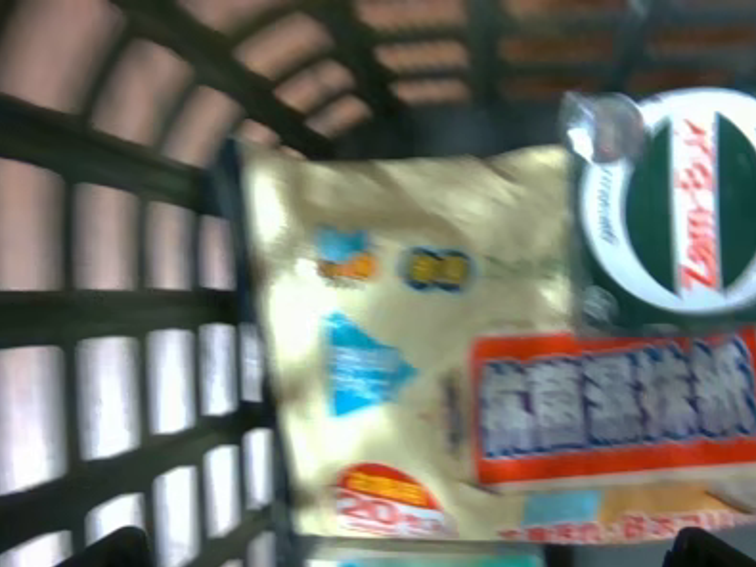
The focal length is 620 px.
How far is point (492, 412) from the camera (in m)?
0.173
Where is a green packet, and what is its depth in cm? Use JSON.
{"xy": [701, 257], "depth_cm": 16.1}
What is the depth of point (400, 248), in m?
0.161
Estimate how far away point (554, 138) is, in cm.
18.6
